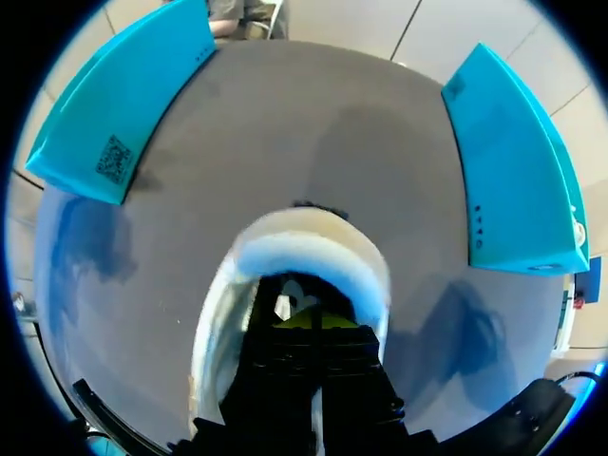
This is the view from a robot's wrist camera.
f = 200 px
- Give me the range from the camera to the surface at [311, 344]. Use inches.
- 3 inches, roughly.
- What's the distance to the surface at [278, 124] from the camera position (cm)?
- Maybe 18 centimetres.
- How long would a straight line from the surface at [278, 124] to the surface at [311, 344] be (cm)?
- ~20 centimetres
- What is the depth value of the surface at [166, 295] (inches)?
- The surface at [166, 295] sits about 6 inches away.
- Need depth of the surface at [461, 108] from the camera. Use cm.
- 19 centimetres or so.
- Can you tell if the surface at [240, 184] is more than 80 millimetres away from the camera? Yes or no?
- Yes
